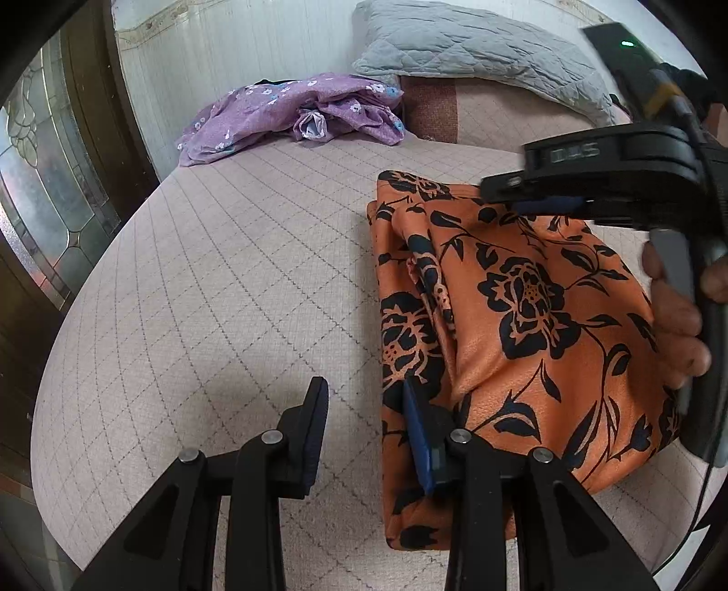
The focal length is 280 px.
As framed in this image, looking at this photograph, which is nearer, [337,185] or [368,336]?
[368,336]

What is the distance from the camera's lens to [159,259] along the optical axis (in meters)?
0.27

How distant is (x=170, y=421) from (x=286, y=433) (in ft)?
0.45

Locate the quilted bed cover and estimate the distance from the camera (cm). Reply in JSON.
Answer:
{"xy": [205, 296], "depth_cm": 22.2}

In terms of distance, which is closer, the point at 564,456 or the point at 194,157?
the point at 564,456

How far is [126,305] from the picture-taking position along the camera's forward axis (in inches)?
8.88

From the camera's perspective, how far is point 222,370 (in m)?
0.18

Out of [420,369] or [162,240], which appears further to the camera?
[162,240]

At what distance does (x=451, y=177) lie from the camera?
13.48 inches

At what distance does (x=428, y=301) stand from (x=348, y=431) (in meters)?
0.09

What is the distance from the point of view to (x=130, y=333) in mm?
202

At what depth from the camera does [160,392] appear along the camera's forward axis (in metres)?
0.17

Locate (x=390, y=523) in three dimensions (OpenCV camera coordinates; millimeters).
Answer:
(11, 84, 87)

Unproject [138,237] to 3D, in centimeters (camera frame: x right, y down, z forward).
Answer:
(-33.6, -11.2, 30.7)

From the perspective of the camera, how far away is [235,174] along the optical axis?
372mm

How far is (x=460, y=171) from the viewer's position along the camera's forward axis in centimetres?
36.1

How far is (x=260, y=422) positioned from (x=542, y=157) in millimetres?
217

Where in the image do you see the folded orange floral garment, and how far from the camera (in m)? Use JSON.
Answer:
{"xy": [510, 318], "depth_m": 0.122}

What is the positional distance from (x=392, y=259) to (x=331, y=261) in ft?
0.25
